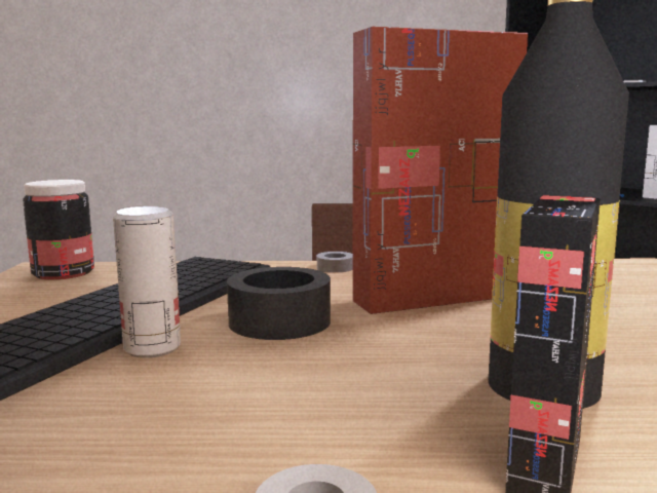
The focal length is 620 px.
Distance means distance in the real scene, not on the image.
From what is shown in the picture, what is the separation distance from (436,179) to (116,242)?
34.4 cm

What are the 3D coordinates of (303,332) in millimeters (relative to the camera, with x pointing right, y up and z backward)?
(-25, -86, -624)

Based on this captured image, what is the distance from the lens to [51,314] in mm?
648

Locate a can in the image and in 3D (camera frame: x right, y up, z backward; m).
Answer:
[147,280], at (-0.162, -0.031, -0.556)

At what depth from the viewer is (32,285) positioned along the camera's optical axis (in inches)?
32.49

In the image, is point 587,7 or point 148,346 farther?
point 148,346

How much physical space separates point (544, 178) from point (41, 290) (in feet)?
2.113

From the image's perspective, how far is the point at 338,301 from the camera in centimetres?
74.4

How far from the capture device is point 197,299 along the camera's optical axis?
28.26 inches

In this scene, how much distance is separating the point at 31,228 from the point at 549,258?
72.3cm

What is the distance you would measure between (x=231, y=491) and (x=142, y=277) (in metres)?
0.244

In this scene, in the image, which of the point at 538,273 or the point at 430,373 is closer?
the point at 538,273

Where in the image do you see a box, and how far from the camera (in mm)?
[550,342], 337 mm

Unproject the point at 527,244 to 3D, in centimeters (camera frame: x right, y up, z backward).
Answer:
(10.6, 0.1, -33.3)

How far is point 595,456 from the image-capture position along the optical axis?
0.405 metres

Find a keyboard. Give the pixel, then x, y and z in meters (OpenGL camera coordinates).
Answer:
(93,325), at (-0.232, -0.078, -0.614)

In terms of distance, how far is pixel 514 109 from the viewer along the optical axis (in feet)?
1.468

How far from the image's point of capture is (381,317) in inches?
26.88

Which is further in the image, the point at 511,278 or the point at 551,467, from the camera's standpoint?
the point at 511,278

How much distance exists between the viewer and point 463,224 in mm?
712
